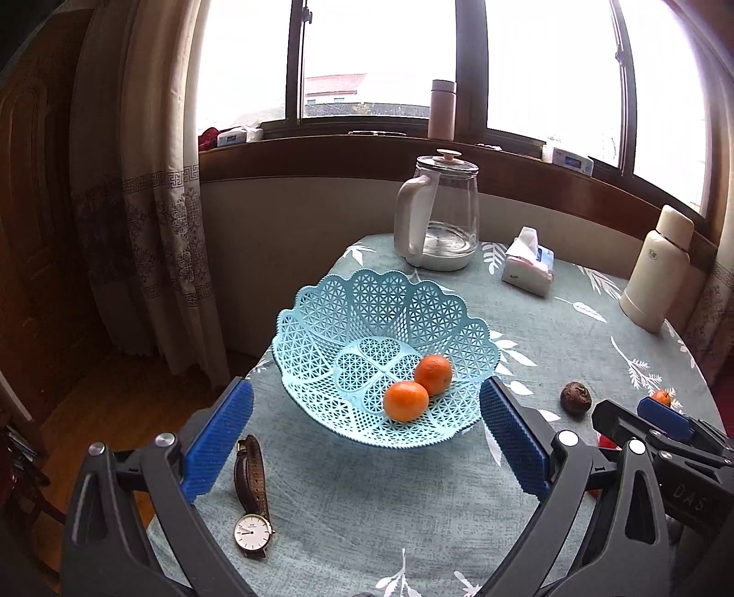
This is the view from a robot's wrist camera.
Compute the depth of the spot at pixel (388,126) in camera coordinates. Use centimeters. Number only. 68.8
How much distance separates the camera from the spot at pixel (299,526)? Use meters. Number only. 0.153
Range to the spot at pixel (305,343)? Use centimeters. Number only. 28.1
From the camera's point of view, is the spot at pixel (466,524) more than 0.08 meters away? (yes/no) yes
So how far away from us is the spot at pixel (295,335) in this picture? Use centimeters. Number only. 27.3
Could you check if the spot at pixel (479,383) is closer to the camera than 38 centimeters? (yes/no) yes
